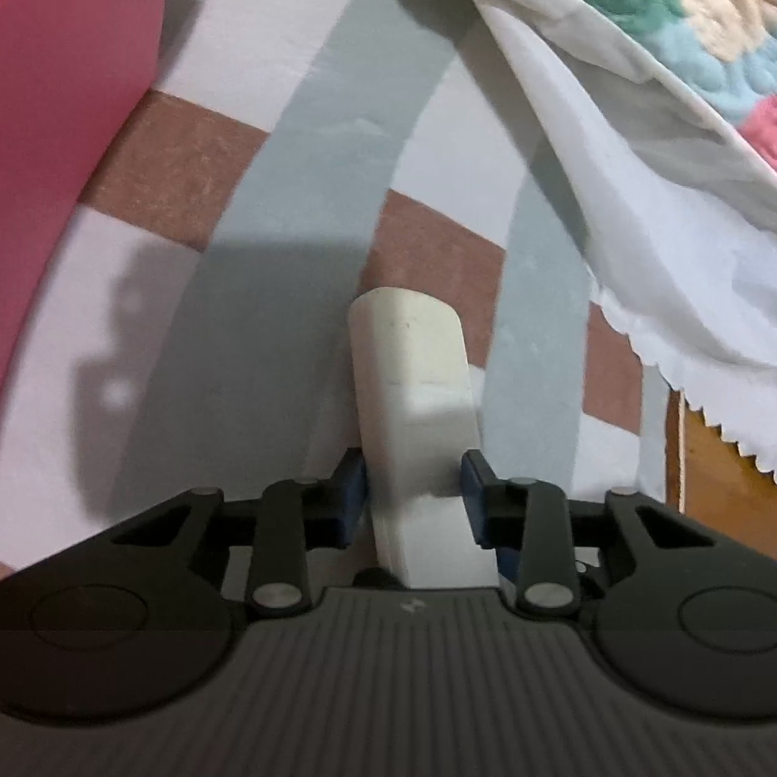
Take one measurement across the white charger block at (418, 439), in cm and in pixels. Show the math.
Physical size ≈ 3.9 cm
Opposite edges: (362, 447), (478, 431)
Size in pixels = sqrt((478 - 362)^2 + (447 - 431)^2) = 117 px
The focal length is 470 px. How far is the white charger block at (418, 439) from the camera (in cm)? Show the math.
Distance = focal length * physical size / size in pixels = 470 * 3.9 / 117 = 15.7 cm
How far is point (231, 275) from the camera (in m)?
0.164
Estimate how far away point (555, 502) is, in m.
0.091
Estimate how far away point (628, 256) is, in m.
0.233
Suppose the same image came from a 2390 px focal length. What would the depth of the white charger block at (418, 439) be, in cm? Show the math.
Distance = focal length * physical size / size in pixels = 2390 * 3.9 / 117 = 79.7 cm
